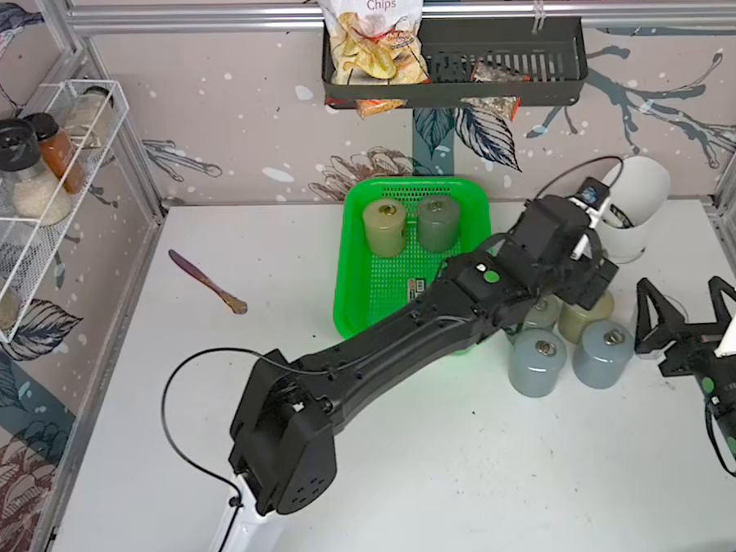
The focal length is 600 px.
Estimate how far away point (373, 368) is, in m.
0.521
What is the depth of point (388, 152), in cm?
119.4
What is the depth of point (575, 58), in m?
0.939
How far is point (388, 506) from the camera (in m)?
0.855
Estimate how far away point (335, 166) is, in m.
1.216
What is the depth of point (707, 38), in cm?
103.4
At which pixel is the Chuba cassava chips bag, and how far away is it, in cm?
(370, 11), 85.2 cm
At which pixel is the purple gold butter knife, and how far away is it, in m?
(238, 306), 1.069 m
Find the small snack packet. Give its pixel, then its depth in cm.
(488, 73), 92.5 cm
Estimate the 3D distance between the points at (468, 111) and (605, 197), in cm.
50.8
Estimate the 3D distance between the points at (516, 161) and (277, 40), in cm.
51.9
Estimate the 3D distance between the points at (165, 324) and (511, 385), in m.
0.609
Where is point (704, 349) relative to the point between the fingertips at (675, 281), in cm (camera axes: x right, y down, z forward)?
-1.2, 6.2, -9.0
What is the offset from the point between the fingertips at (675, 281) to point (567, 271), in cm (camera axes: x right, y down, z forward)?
-11.0, -1.0, 4.3
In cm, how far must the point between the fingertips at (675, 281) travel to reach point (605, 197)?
12.3
